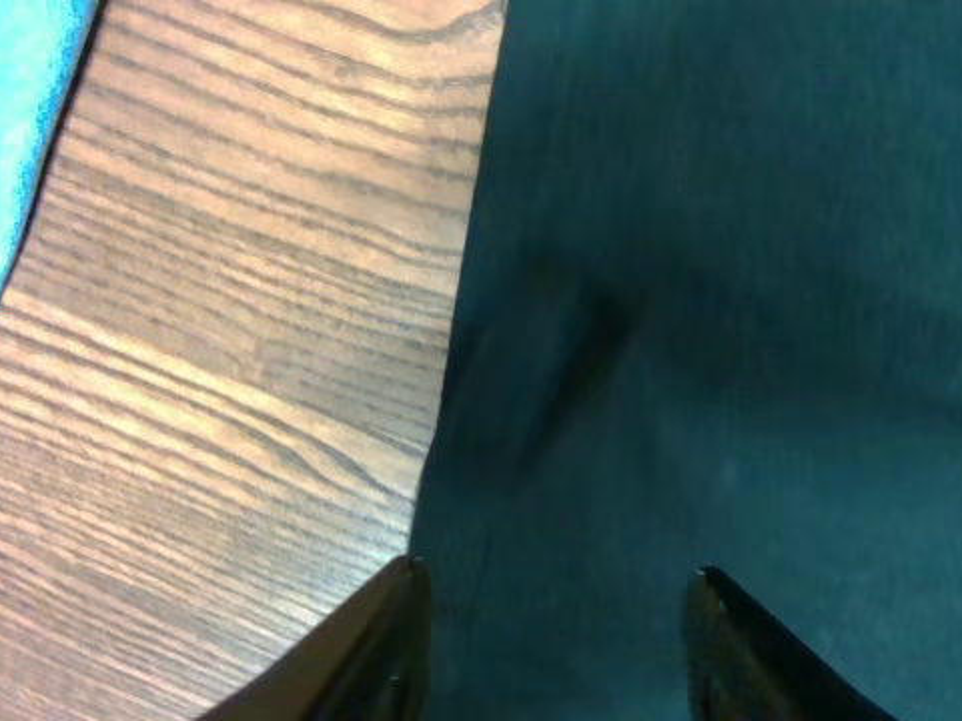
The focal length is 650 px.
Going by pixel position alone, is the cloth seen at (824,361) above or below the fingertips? above
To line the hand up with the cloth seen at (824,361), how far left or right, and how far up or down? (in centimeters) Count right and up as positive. +6.4, +0.4
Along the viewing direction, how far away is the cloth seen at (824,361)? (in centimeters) 15.6
